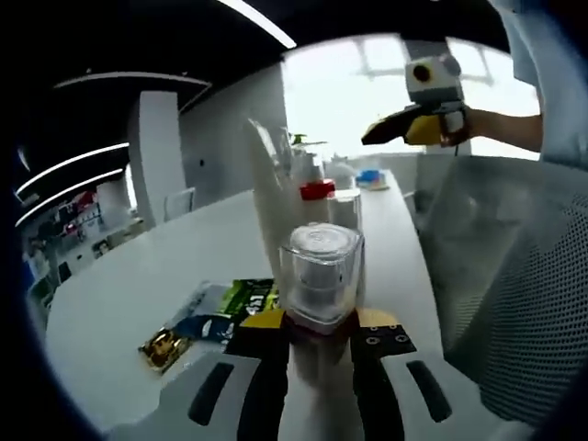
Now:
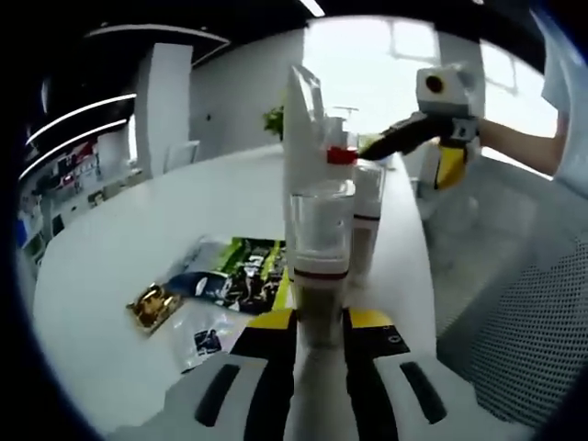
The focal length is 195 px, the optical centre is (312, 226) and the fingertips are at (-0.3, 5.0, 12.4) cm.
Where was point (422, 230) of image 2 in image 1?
[419, 244]
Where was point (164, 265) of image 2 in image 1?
[172, 310]
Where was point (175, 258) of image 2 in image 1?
[180, 304]
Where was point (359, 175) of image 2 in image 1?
[335, 206]
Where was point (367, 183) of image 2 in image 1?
[343, 213]
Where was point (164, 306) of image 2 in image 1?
[174, 347]
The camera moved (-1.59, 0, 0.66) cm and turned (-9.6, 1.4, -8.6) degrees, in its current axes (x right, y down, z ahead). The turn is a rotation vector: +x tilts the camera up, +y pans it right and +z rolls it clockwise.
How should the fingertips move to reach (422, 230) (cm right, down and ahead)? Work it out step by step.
Same point in image 1: (419, 244)
Lens distortion: too large to triangulate
Depth ≈ 29.6 cm
Right of the camera ≈ 18.7 cm
Down from the camera ≈ 0.6 cm
From the fingertips = (right, down, depth) - fingertips = (18.7, 0.6, 29.6) - (-0.3, 5.0, 12.4) = (19.0, -4.4, 17.2) cm
If I closed now, would that point be between the fingertips? no
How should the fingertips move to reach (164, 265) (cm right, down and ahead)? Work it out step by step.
Same point in image 1: (172, 310)
Lens distortion: too large to triangulate
Depth ≈ 20.4 cm
Right of the camera ≈ -20.0 cm
Down from the camera ≈ 5.2 cm
From the fingertips = (right, down, depth) - fingertips = (-20.0, 5.2, 20.4) - (-0.3, 5.0, 12.4) = (-19.7, 0.2, 8.0) cm
If I closed now, would that point be between the fingertips? no
